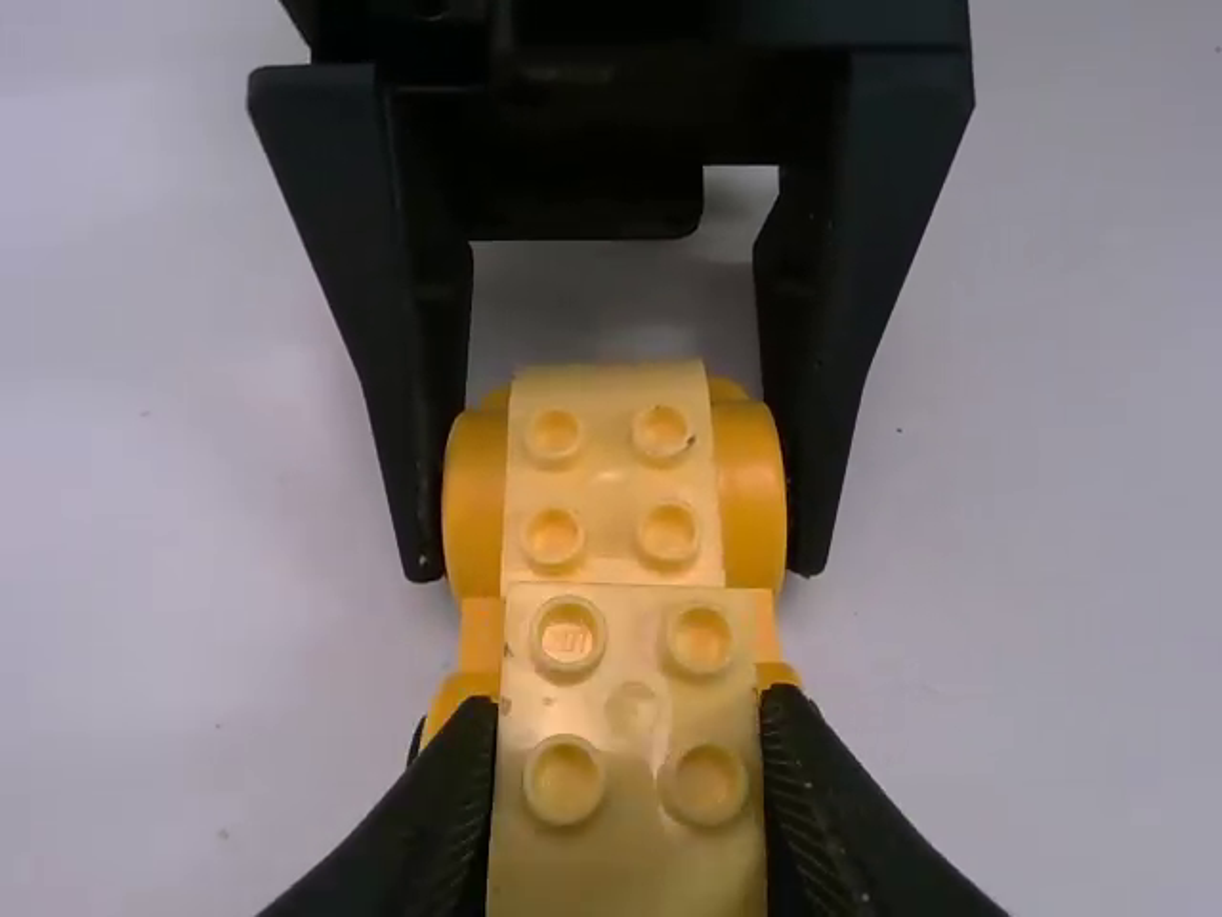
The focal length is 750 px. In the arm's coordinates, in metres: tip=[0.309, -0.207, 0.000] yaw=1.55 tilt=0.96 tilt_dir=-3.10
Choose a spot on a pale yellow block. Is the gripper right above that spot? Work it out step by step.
Pale yellow block: at (631, 784)
Going straight down, the gripper lands at: (631, 736)
Offset right in the picture ≈ 0.000 m
Offset up in the picture ≈ -0.007 m
Picture right, in the arm's axes = (cos(yaw), sin(yaw)) = (cos(1.55), sin(1.55)) = (0.021, 1.000)
Picture up, in the arm's axes = (-sin(yaw), cos(yaw)) = (-1.000, 0.021)
Move = offset right · picture right + offset up · picture up = 0.000 · (0.021, 1.000) + (-0.007) · (-1.000, 0.021) = (0.007, 0.000) m
Goal = tip + move = (0.309, -0.207) + (0.007, 0.000) = (0.316, -0.207) m
Length of the move = √(0.007² + 0.000²) = 0.007 m
Lined up (within 0.02 m)? 0.007 < 0.02, so yes
